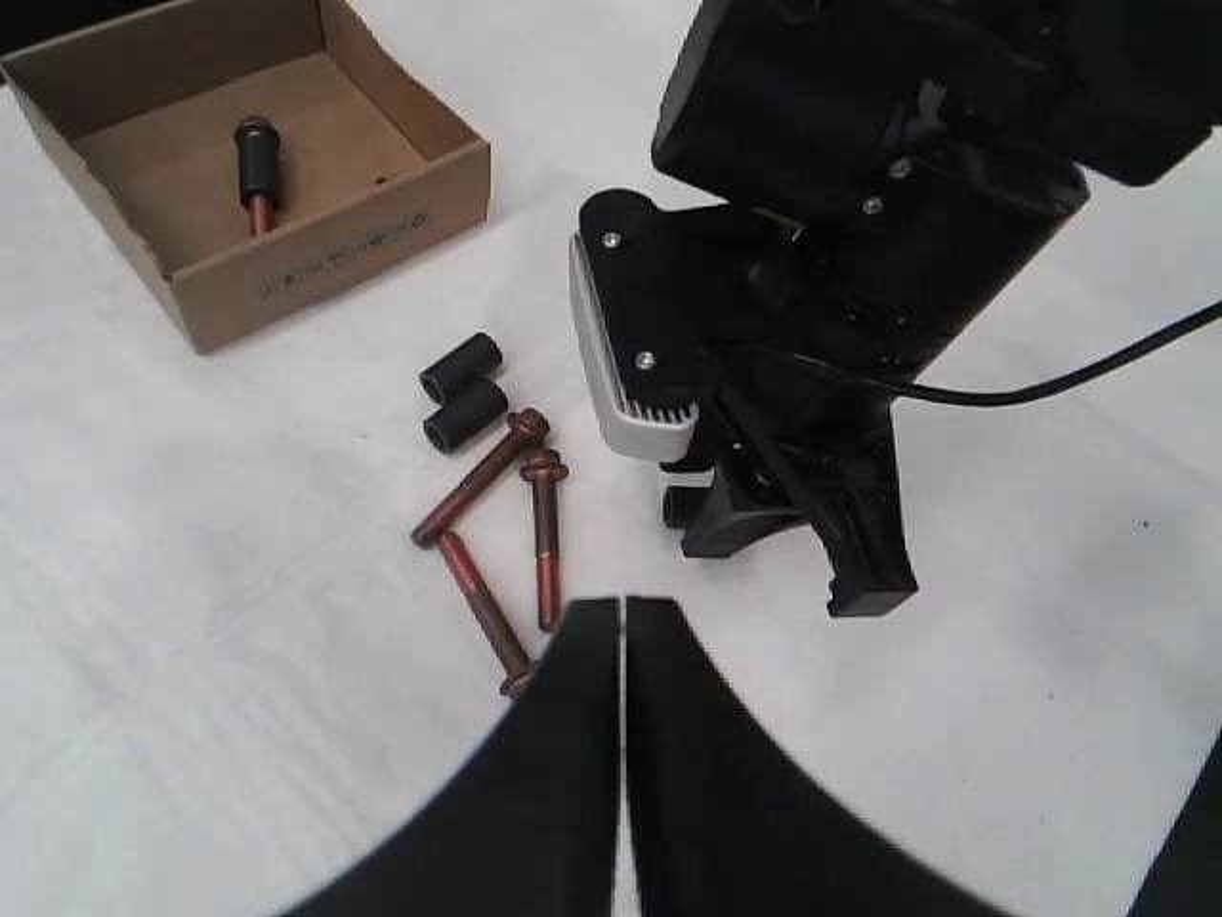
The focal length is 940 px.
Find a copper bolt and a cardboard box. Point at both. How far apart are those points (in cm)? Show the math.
Copper bolt: pixel (506, 648), depth ~ 34.8 cm
Cardboard box: pixel (134, 100), depth ~ 45.6 cm
Gap across the image ~ 30.4 cm
Depth gap = 45.6 - 34.8 = 10.8 cm
Straight-line distance = sqrt(gap across the image**2 + depth gap**2) = sqrt(30.4**2 + 10.8**2) = 32.3 cm
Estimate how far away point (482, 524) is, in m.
0.384
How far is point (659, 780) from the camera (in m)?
0.079
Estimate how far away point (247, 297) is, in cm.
39.0
